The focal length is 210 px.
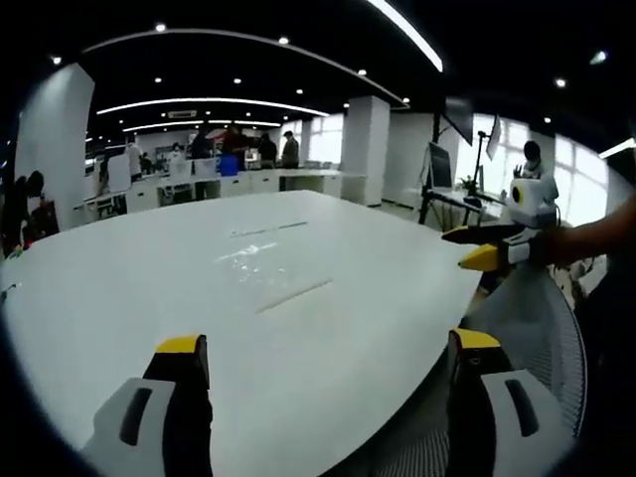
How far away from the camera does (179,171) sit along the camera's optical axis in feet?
6.289

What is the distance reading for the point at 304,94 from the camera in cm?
494.3

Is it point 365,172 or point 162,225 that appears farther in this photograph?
point 365,172

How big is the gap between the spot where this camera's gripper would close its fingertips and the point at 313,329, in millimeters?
186

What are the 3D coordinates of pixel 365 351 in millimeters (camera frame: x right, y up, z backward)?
(56, -153, -256)

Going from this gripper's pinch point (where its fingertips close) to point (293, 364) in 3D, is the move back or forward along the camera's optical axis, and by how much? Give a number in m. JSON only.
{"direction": "forward", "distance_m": 0.104}

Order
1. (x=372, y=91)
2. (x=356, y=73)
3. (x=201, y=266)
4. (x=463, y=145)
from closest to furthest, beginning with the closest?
(x=201, y=266)
(x=356, y=73)
(x=463, y=145)
(x=372, y=91)

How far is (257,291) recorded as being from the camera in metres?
0.364

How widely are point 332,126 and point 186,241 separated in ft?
20.342

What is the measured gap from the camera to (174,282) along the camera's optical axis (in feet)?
1.125

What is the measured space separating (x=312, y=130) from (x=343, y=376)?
7069mm

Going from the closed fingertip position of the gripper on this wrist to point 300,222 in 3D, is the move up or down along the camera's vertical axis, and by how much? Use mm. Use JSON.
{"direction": "up", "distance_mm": 114}

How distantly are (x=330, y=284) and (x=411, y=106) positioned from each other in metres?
5.687

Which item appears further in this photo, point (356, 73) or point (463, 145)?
point (463, 145)

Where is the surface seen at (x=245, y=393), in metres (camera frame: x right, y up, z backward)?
(-0.088, -0.172, -0.177)

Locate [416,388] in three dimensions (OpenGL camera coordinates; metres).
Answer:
(0.114, -0.183, -0.193)

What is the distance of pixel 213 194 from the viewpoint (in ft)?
8.609

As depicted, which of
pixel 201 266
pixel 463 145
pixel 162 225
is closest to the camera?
pixel 201 266

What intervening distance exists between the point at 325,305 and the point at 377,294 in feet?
0.349

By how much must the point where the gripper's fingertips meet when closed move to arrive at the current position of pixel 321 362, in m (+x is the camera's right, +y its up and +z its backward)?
(-0.001, -0.105, -0.111)

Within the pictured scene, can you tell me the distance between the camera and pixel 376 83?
3.352m

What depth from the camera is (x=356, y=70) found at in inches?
115.60

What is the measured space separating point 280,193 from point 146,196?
5.440 ft

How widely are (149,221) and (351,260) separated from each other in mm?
842

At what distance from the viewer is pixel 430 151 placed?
0.872m

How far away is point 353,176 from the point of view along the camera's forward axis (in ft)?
13.637

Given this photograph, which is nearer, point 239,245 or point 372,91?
point 239,245
